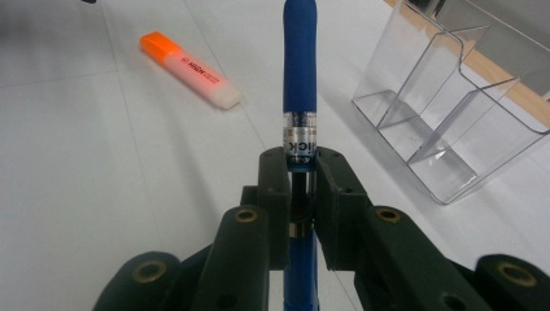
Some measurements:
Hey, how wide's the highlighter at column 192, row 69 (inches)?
Roughly 0.9 in.
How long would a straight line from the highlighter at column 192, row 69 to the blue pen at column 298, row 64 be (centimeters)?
approx 18.2 cm
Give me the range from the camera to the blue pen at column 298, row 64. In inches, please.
Estimated at 3.7 in.
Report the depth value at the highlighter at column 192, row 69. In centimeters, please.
About 25.1 cm.
